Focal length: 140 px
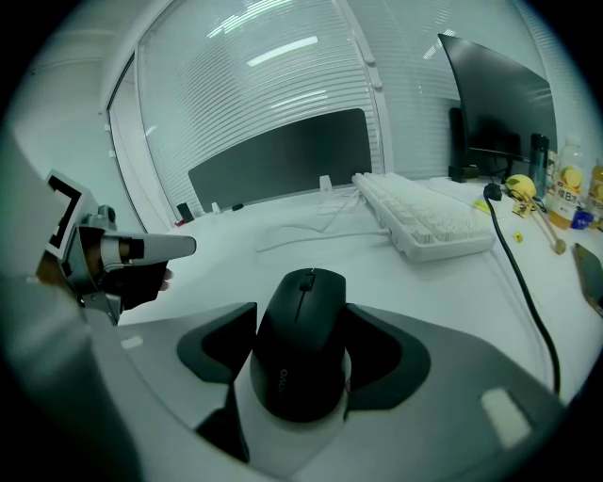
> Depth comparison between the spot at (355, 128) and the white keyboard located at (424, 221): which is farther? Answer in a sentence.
Of the spot at (355, 128) and the white keyboard located at (424, 221), the camera is farther from the spot at (355, 128).
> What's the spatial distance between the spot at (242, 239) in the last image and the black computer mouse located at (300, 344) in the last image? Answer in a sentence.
The segment joining the spot at (242, 239) in the last image and the black computer mouse located at (300, 344) in the last image has a length of 26.9 cm.
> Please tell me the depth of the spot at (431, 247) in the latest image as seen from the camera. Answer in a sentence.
From where the picture was taken, the spot at (431, 247) in the latest image is about 11.0 cm away.
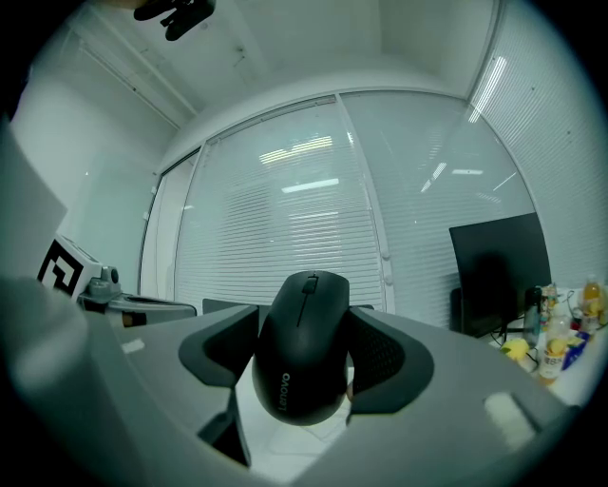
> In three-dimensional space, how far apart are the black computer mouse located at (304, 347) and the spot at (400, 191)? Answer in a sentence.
Taking depth into account, the black computer mouse located at (304, 347) and the spot at (400, 191) are 67.4 cm apart.
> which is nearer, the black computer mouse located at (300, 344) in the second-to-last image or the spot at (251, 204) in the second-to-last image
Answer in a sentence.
Of the black computer mouse located at (300, 344) in the second-to-last image and the spot at (251, 204) in the second-to-last image, the lower depth value goes to the black computer mouse located at (300, 344) in the second-to-last image.
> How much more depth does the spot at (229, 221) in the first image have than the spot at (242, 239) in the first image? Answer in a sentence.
The distance from the camera to the spot at (229, 221) in the first image exceeds that to the spot at (242, 239) in the first image by 15.4 cm.
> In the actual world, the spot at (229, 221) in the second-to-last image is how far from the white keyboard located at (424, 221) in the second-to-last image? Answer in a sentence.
The estimated distance from the white keyboard located at (424, 221) in the second-to-last image to the spot at (229, 221) in the second-to-last image is 50.7 cm.
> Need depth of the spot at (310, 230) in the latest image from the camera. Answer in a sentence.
The depth at the spot at (310, 230) in the latest image is 60.2 cm.
